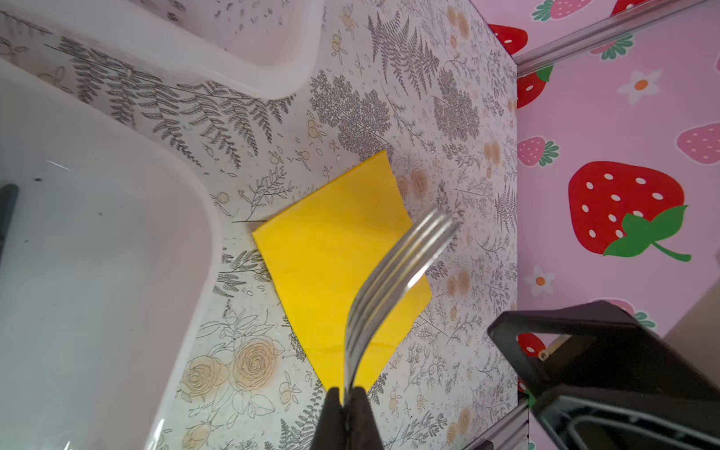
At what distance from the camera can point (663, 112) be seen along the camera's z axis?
1.908 feet

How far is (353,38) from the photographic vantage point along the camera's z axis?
0.34 metres

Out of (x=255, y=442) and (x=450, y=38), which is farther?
(x=450, y=38)

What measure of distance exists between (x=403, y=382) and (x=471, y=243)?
0.816ft

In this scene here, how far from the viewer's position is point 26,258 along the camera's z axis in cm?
14.9

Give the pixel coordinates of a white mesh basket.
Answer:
(209, 11)

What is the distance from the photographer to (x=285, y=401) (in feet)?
0.83

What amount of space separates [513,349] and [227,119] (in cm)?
24.0

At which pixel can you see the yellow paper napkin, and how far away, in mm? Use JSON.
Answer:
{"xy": [329, 265], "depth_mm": 291}

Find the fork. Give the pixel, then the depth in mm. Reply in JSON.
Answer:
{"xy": [394, 275], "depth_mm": 81}

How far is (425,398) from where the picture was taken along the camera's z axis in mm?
402

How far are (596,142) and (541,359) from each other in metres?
0.64

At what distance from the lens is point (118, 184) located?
17.8 cm

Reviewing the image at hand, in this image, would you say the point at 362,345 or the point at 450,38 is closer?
the point at 362,345

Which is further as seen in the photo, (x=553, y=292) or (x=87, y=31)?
(x=553, y=292)

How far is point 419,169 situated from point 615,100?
51.2 cm

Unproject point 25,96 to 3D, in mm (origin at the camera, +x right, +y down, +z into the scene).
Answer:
(-134, -49, 115)

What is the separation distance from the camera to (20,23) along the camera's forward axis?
0.15m

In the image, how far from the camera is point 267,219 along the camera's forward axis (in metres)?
0.25

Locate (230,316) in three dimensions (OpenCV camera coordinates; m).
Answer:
(-0.100, 0.066, 0.225)
